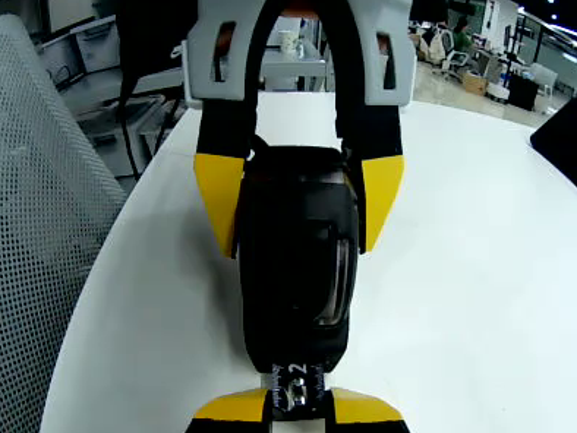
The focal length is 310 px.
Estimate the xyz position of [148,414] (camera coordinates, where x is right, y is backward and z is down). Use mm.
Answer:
(-66, -112, 91)

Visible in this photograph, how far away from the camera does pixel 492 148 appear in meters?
0.36

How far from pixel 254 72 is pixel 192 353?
0.440 feet

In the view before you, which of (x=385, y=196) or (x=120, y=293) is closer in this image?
(x=385, y=196)

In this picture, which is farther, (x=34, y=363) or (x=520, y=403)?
(x=34, y=363)

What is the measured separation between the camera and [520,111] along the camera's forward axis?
10.840 ft

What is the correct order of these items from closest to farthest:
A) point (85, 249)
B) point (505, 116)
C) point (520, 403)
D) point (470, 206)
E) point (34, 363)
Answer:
point (520, 403) → point (34, 363) → point (85, 249) → point (470, 206) → point (505, 116)

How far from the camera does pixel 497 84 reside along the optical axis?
138.03 inches

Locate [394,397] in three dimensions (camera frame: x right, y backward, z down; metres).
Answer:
(0.051, -0.123, 0.085)

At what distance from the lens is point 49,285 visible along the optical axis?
0.557ft

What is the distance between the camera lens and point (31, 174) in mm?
165

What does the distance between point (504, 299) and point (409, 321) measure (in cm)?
7.8

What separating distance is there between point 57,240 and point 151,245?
0.254 feet

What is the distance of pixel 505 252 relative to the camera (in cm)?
20.1

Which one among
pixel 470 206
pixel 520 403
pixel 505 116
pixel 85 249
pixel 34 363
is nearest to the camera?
pixel 520 403

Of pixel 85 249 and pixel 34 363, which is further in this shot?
pixel 85 249

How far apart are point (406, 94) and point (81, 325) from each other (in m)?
0.21

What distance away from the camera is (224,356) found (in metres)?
0.14

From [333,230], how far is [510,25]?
578.3 centimetres

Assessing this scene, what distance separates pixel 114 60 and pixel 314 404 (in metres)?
1.35

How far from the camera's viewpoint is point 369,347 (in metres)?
0.15

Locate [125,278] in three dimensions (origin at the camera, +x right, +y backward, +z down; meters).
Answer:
(-0.104, -0.176, 0.038)

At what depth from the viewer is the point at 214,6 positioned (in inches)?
3.99
